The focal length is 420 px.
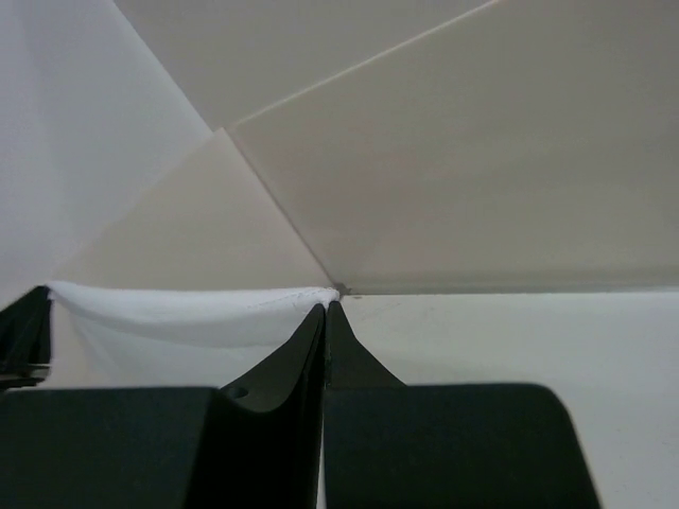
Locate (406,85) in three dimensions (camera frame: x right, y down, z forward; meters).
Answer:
(0.109, -0.287, 0.689)

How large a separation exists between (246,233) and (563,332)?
0.731 m

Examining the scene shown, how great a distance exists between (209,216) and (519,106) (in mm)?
680

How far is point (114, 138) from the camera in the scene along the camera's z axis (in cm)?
80.6

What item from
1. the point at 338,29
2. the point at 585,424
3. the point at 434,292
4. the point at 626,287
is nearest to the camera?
the point at 585,424

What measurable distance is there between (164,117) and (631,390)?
39.15 inches

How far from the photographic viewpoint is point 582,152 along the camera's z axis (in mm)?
635

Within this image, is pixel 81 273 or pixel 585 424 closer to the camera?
pixel 585 424

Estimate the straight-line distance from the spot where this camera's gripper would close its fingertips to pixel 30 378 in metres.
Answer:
0.401

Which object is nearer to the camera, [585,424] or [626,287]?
[585,424]

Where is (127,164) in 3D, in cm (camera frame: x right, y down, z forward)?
(-42.5, -18.6, 82.6)

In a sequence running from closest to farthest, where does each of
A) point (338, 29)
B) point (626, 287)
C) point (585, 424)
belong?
1. point (585, 424)
2. point (338, 29)
3. point (626, 287)

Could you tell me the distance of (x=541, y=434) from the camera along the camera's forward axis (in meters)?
0.031

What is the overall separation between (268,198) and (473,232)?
0.532m

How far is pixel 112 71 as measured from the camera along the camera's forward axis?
810 millimetres

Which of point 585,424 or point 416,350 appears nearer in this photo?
point 585,424

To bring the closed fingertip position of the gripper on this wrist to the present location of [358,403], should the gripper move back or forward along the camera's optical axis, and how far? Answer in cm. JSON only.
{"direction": "back", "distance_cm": 11.6}

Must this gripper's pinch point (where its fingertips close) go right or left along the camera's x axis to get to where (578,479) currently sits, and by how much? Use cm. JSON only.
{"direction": "right", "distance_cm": 2.2}

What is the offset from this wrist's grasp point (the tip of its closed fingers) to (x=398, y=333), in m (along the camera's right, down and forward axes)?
(0.136, 0.154, 0.814)

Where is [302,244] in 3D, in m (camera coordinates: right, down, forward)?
(-0.109, -0.039, 1.190)

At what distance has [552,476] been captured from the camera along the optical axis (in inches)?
1.15

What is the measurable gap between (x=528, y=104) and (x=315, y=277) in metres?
0.762

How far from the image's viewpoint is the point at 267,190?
1.081 m

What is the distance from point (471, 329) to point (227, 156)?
68.7cm

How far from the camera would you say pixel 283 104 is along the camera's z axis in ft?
2.767

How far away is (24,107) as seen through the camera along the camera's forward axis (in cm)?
69.8

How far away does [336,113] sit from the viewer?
31.47 inches
